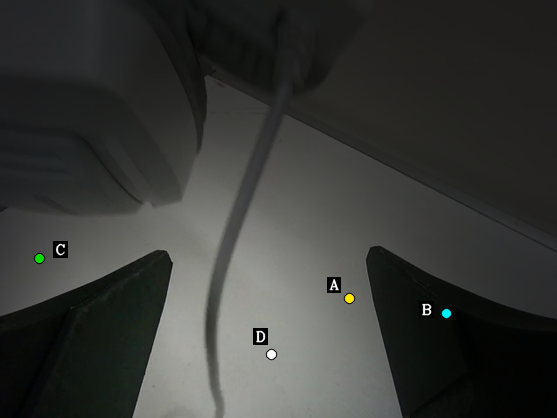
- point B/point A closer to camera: point B
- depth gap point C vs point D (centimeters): 12
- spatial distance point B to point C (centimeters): 64
